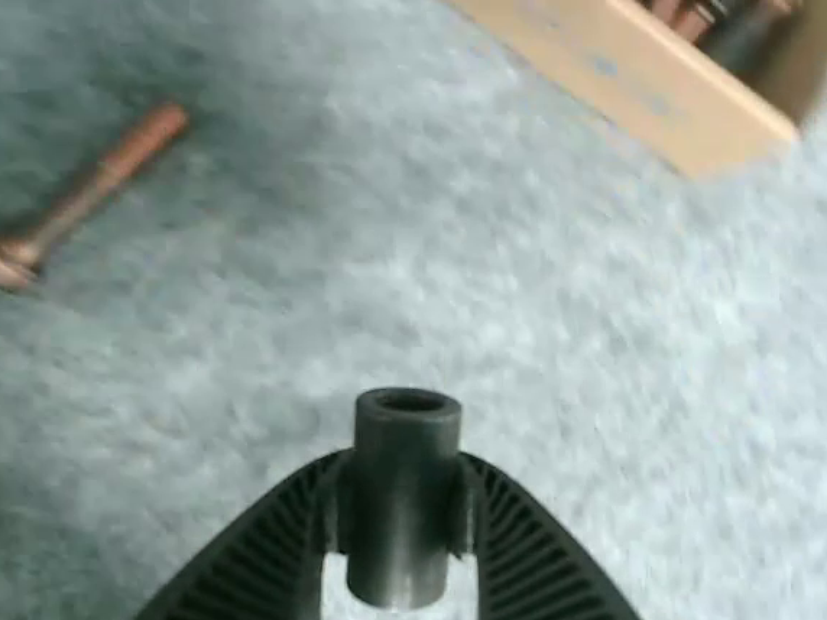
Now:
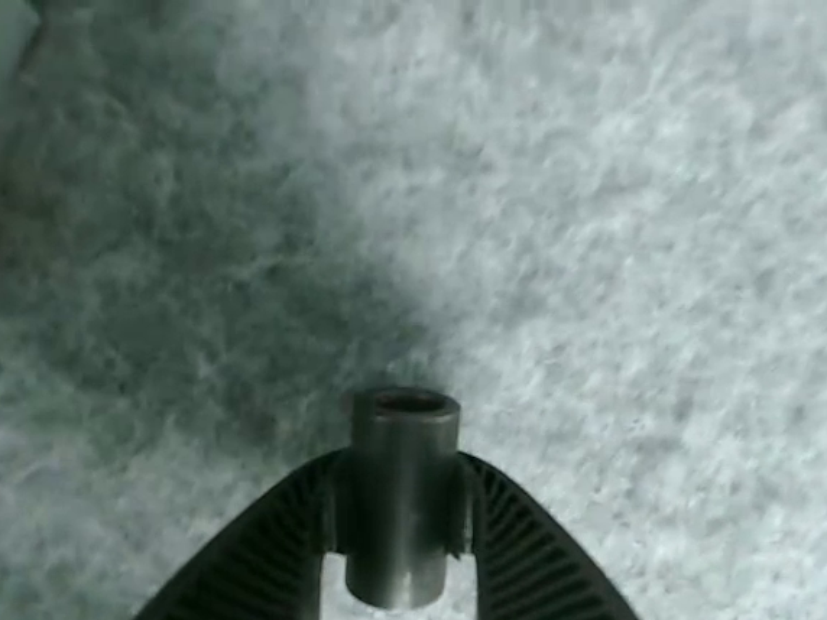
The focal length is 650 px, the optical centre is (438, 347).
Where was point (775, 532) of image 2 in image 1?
hidden
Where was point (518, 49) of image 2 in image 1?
[447, 280]
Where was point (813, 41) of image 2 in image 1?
[610, 301]
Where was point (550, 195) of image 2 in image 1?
[452, 361]
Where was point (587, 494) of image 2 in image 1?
hidden
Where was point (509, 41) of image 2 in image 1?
[443, 275]
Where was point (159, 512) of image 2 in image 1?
[188, 512]
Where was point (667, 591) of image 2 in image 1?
hidden
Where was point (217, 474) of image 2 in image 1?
[228, 494]
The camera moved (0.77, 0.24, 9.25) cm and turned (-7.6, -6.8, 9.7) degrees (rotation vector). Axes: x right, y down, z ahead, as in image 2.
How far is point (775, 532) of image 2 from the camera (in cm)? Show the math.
Same point in image 1: hidden, so can't triangulate
Estimated depth: about 14.6 cm
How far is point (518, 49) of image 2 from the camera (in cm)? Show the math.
Same point in image 1: (447, 280)
Lens distortion: small
With the camera's turn undone = (447, 280) rotated by (7.6, 6.8, -9.7) degrees = (506, 183)
Shift in y = 183 - 49 = 134 px
Pixels from centre = 183 - 347 = -164 px
Depth = (focal length * move down - pixels from centre * move ahead) / shift = (650 * 0.24 - (-164) * 9.25) / 134 = (156 - (-1517)) / 134 = 1673 / 134 = 12.5 cm
